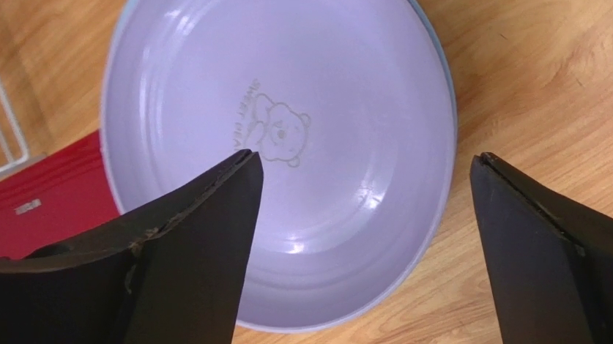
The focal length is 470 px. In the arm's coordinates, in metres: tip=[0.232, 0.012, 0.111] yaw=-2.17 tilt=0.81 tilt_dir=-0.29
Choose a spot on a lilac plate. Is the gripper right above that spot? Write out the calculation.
Lilac plate: at (276, 121)
Spot straight below the gripper: (418, 123)
Gap right in the picture ≈ -0.080 m
Gap up in the picture ≈ -0.002 m
Picture right, in the arm's axes = (cos(yaw), sin(yaw)) = (cos(-2.17), sin(-2.17)) = (-0.564, -0.826)
Picture up, in the arm's axes = (-sin(yaw), cos(yaw)) = (0.826, -0.564)
Move = gap right × picture right + gap up × picture up = -0.080 × (-0.564, -0.826) + (-0.002) × (0.826, -0.564) = (0.043, 0.067) m
New position = tip + move = (0.232, 0.012) + (0.043, 0.067) = (0.275, 0.079) m
Length of the move = √(0.043² + 0.067²) = 0.080 m
Lined up (within 0.02 m)? 0.080 ≥ 0.02, so no
